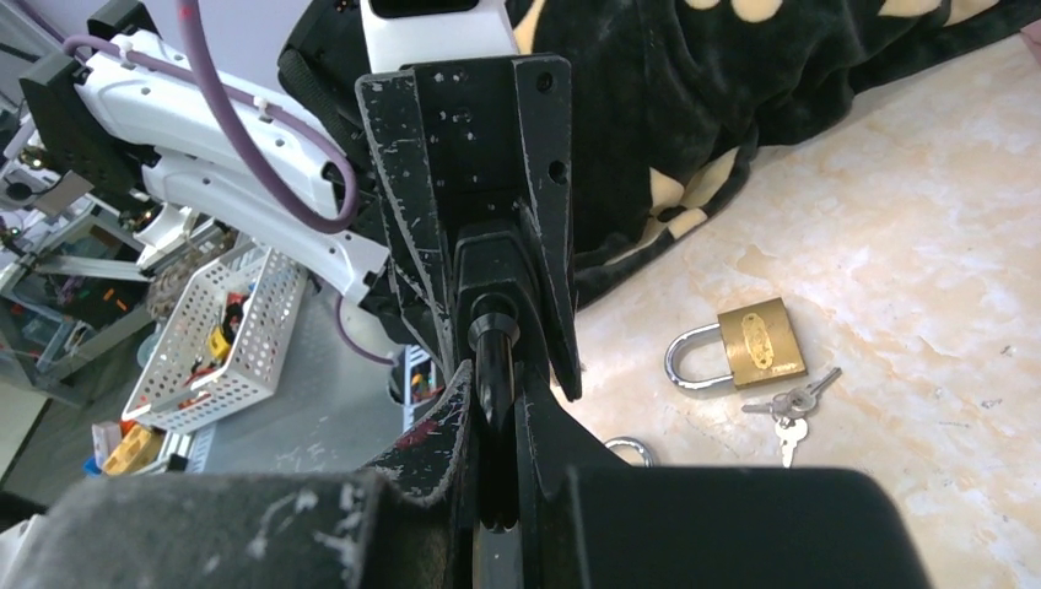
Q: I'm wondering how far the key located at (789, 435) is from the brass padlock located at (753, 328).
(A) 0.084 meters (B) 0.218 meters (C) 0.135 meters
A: A
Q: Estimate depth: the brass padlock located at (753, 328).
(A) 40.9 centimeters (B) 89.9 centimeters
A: A
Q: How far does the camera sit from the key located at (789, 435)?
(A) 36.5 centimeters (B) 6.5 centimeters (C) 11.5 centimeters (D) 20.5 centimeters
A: A
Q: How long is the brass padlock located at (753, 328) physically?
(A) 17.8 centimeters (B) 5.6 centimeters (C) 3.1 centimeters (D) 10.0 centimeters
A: D
